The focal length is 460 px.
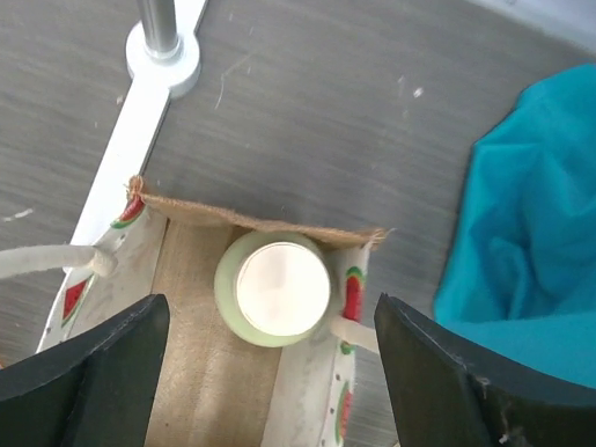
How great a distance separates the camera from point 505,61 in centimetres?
44.4

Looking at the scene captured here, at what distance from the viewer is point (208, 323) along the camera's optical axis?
36.5 cm

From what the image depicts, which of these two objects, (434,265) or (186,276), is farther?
(434,265)

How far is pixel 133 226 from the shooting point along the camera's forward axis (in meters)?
0.248

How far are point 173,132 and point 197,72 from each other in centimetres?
5.2

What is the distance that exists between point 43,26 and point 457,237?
0.390m

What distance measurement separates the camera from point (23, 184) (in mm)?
353

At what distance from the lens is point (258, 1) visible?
406 mm

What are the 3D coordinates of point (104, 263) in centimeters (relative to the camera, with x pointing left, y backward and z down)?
(10.0, -22.9, 2.1)

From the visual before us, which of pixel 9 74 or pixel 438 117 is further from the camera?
pixel 438 117

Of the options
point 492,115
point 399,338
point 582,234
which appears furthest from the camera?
point 492,115

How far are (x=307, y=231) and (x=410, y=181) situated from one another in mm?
205

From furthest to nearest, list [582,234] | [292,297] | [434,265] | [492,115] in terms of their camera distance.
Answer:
[492,115], [434,265], [582,234], [292,297]

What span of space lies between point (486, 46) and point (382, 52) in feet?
0.339

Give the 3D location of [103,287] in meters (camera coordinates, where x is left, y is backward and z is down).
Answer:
(0.120, -0.273, 0.040)

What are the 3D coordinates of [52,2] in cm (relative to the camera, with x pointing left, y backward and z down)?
(20.2, -37.3, -18.1)

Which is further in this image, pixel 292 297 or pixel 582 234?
pixel 582 234

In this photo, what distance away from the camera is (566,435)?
0.052 metres

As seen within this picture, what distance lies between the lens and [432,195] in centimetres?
41.6

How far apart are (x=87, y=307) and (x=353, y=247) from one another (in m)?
0.156

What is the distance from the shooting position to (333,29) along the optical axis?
0.416 m

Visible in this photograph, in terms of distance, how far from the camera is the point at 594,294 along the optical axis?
319 millimetres

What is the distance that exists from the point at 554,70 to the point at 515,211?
152 millimetres
